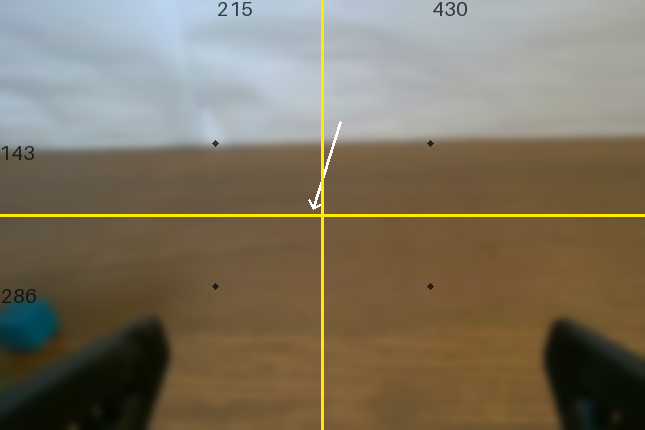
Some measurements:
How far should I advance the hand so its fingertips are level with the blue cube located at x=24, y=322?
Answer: about 0.146 m
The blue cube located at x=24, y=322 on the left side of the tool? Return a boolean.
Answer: true
